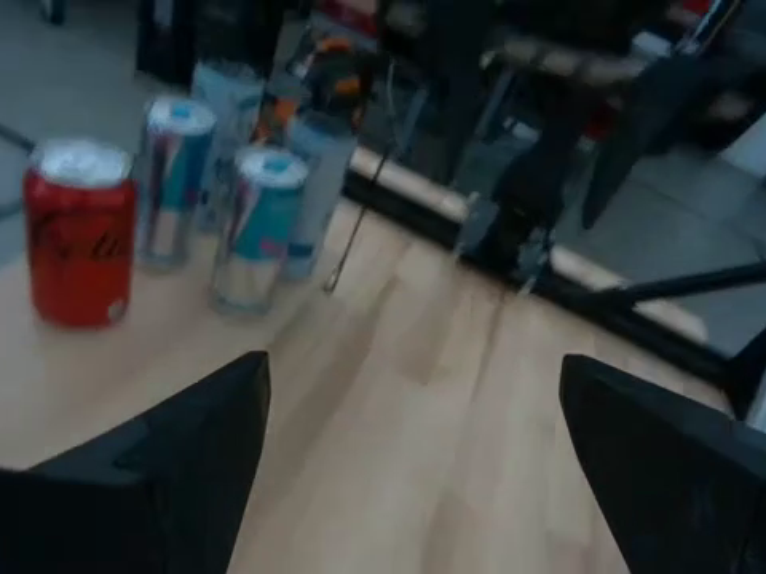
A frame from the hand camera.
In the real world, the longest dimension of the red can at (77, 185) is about 126 millimeters.
